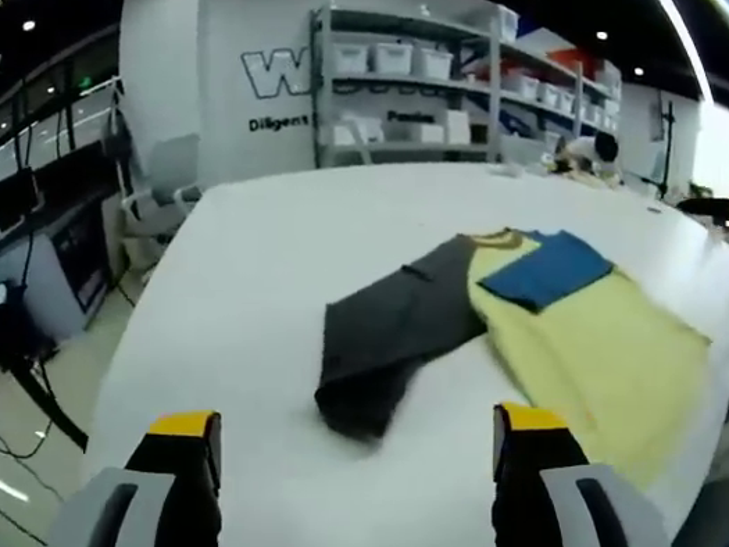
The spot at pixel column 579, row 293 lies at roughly 325 millimetres from the camera.
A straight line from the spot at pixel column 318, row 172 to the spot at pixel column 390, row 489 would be 947 millimetres long.
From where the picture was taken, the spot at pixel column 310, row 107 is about 2267 millimetres away.
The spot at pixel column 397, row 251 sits 431 millimetres from the camera.
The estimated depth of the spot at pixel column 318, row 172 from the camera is 950 millimetres.
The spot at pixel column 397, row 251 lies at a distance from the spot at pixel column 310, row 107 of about 2380 millimetres.
